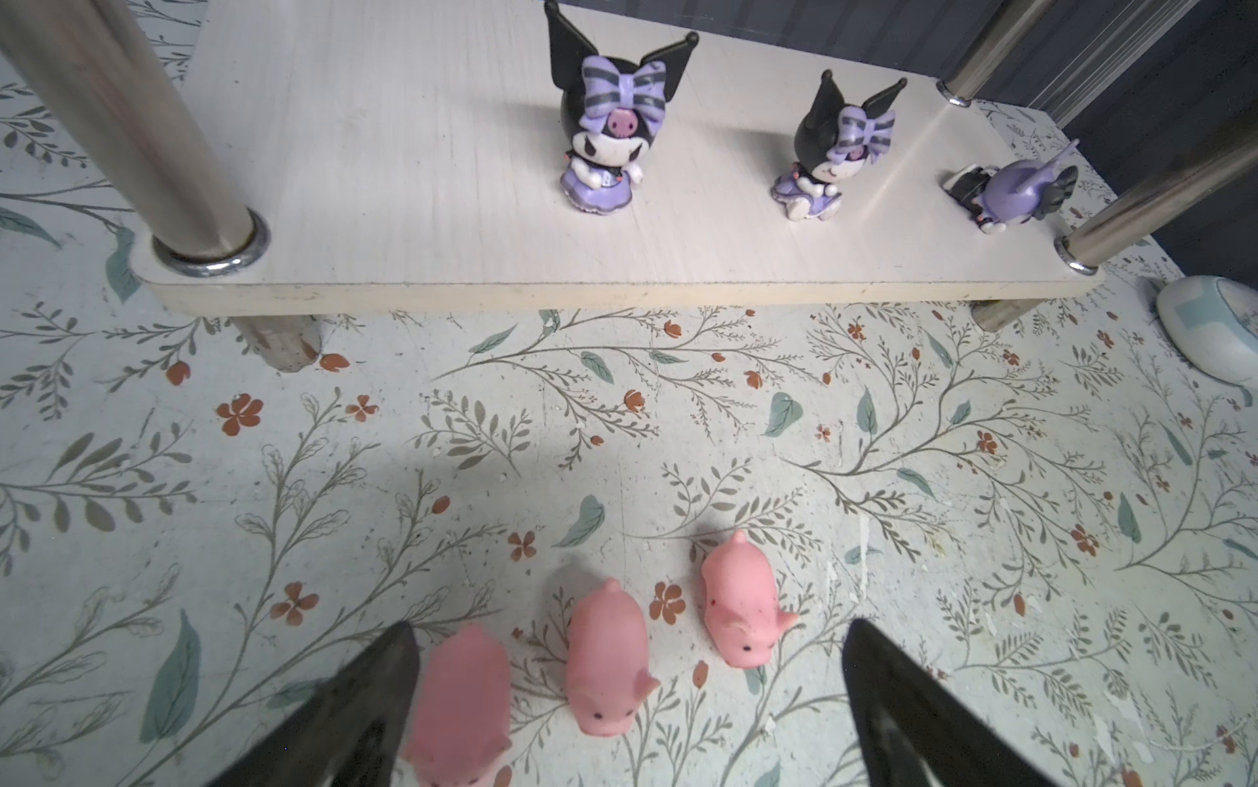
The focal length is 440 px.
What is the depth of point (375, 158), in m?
0.179
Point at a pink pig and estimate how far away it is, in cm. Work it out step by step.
Location: (744, 618)
Opposite edges: (705, 622), (775, 583)
Apparent size = sqrt((775 - 705)**2 + (622 - 583)**2) = 80 px
True size ~ 3.3 cm
Distance from the camera = focal length * true size / apparent size = 440 * 3.3 / 80 = 18.1 cm
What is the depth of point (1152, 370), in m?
0.375
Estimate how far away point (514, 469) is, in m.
0.205
